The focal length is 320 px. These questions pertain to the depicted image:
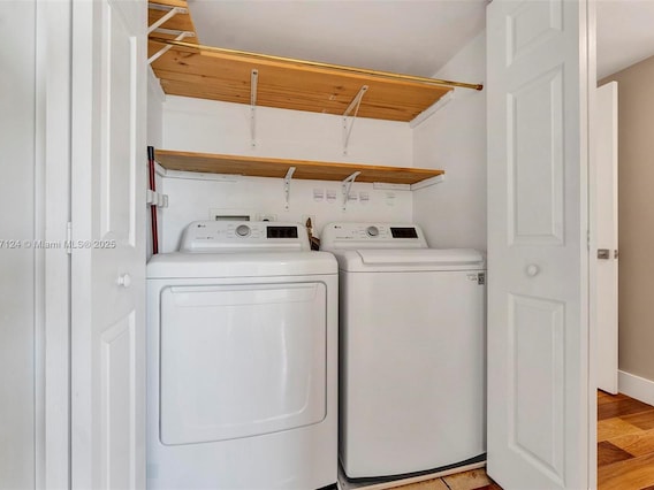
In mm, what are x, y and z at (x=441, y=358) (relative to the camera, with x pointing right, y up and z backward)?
(495, -489, -1375)

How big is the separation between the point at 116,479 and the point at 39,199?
0.68 meters

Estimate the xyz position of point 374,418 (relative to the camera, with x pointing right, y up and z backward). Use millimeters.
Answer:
(198, -713, -1321)

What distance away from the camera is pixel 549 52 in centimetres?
108

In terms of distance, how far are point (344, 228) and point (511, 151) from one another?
38.5 inches

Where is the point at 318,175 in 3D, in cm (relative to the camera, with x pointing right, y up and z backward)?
(-5, 43, -202)

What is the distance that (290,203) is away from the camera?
2113mm

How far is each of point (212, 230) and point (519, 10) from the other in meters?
1.68

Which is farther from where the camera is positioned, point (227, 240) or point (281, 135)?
point (281, 135)

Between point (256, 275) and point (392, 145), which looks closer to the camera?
point (256, 275)

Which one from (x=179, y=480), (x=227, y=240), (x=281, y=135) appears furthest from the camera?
(x=281, y=135)

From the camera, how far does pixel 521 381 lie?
1205 millimetres

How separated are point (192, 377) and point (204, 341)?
0.14 metres

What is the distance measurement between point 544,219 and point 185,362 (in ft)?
4.45

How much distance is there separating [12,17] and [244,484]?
4.79 ft

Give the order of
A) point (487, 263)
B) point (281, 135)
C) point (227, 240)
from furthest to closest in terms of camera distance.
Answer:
point (281, 135) > point (227, 240) > point (487, 263)

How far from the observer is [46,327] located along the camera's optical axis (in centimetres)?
64

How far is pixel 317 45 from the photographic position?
177 centimetres

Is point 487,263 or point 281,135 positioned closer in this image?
point 487,263

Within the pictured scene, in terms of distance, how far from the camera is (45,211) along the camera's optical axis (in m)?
0.65

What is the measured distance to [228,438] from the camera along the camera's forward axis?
1.19m

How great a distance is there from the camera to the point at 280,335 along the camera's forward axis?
48.2 inches

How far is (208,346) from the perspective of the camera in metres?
1.16
